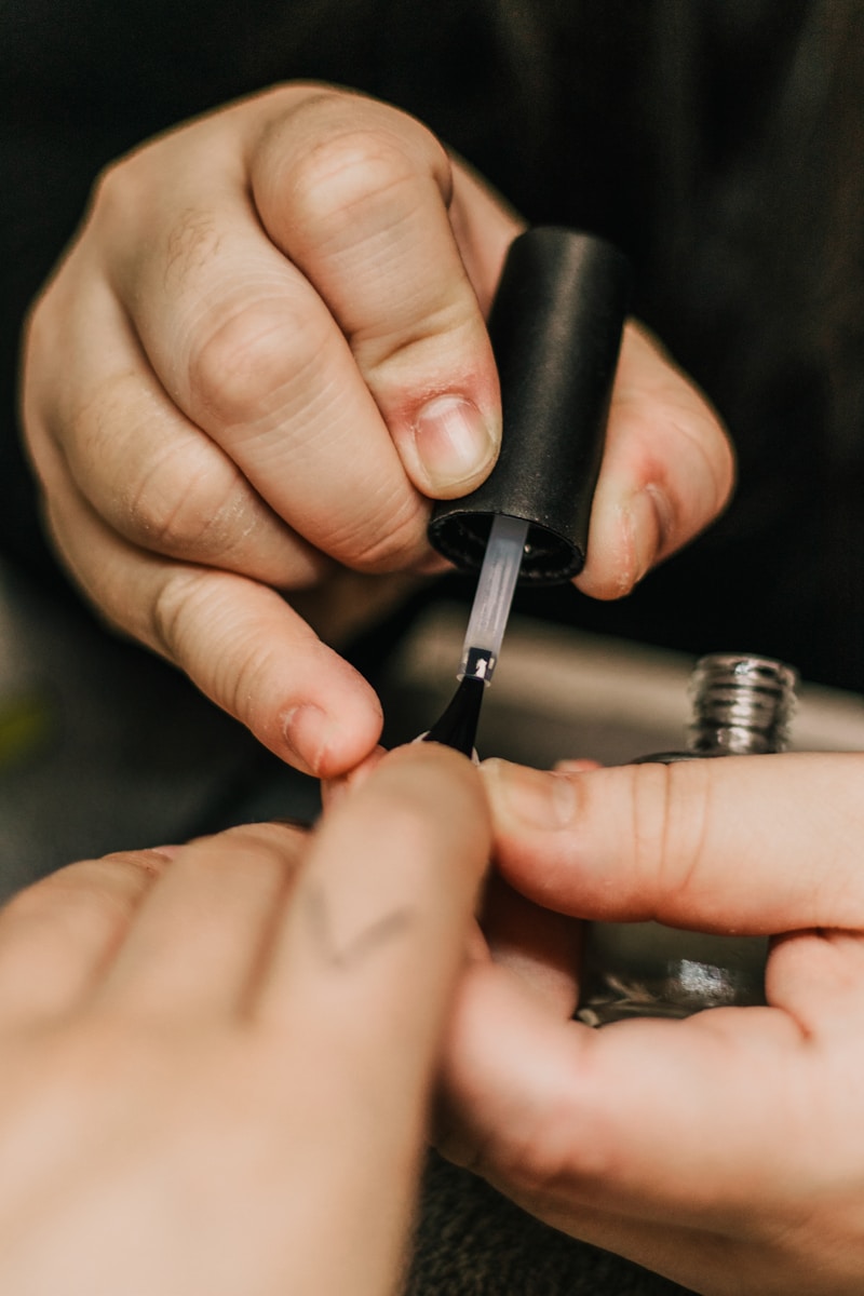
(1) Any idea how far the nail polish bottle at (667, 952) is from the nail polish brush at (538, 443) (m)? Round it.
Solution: 0.07 m
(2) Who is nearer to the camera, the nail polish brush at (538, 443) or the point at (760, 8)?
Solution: the nail polish brush at (538, 443)
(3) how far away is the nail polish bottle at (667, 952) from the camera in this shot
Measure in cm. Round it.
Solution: 18 cm
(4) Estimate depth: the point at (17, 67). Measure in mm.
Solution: 234 mm
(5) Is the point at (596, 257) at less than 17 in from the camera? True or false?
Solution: true
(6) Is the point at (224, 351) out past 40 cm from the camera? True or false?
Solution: false
